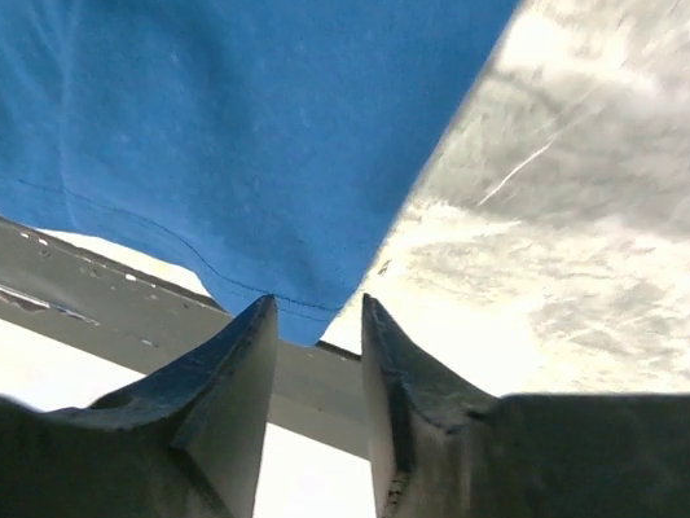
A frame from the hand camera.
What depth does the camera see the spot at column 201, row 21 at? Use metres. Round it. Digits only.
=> 0.14
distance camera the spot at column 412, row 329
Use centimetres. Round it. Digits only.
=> 23
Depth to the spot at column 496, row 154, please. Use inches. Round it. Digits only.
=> 6
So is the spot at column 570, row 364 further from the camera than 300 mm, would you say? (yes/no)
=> no
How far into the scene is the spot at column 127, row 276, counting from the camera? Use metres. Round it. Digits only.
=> 0.27
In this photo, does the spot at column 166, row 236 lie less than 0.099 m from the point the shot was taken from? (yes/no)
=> no
